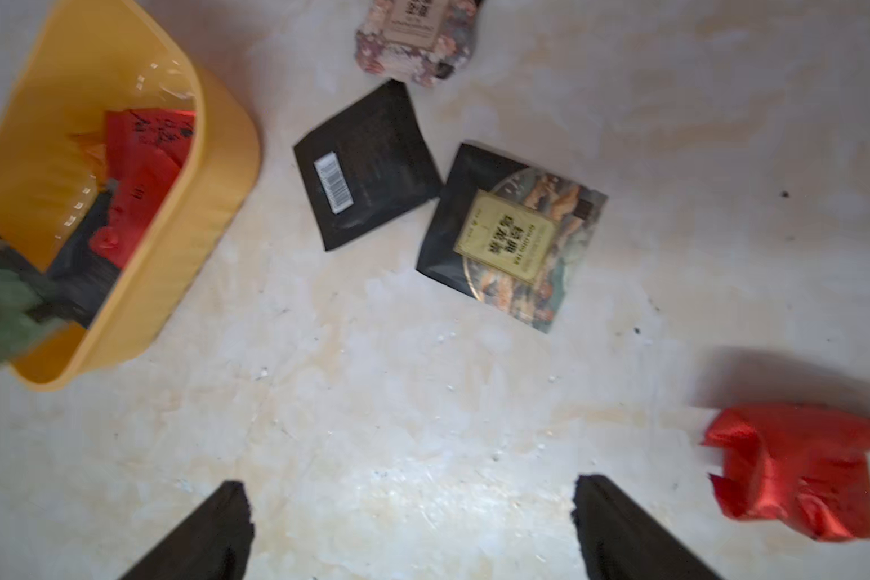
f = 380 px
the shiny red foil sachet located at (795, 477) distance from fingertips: 17 cm
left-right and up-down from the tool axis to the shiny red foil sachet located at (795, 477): 16 cm right, 4 cm down
